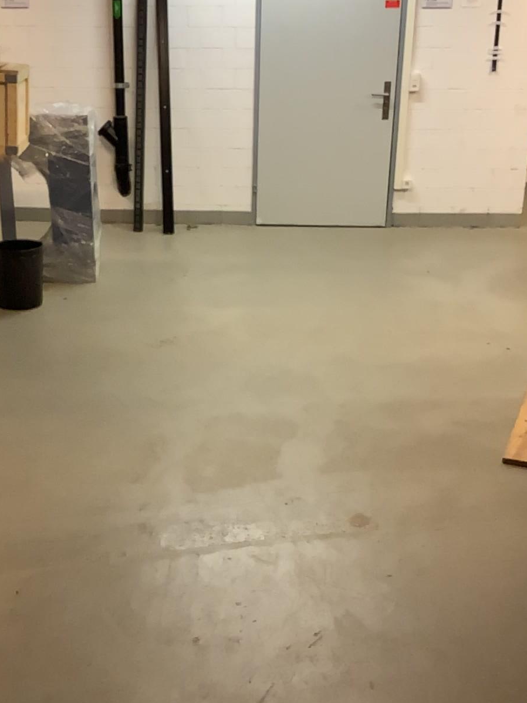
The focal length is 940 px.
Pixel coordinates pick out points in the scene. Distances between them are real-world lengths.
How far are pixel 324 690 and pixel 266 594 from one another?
0.44 m

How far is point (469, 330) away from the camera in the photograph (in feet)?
16.6

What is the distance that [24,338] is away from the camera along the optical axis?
4776 millimetres

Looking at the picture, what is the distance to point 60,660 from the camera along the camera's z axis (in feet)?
8.03

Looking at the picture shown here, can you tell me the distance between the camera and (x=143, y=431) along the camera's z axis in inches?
148

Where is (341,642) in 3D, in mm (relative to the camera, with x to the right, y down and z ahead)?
(208, 779, 2554)

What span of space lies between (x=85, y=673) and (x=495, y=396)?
2427mm

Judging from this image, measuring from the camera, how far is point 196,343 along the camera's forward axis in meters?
4.76

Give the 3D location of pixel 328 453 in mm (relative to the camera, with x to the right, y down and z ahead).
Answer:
(246, 388, 3624)

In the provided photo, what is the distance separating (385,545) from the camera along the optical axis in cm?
302

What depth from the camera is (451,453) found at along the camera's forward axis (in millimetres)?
3646

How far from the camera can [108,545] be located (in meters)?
2.97

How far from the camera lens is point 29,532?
3.03 meters

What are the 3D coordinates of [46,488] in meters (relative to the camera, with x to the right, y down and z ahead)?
(-0.77, 0.48, 3.30)
